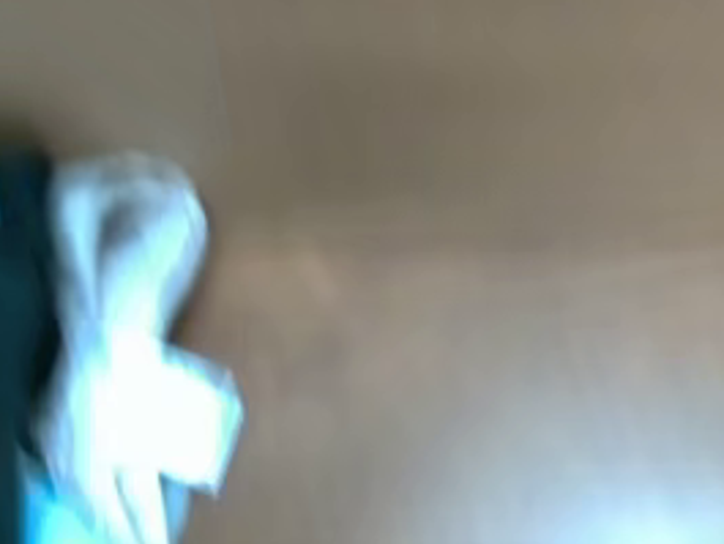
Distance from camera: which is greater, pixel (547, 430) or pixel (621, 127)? pixel (547, 430)
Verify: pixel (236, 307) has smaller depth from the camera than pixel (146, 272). no
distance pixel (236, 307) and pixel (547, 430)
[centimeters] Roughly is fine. 17
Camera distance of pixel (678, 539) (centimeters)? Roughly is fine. 39
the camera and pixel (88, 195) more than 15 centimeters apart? yes
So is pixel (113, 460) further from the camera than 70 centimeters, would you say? no
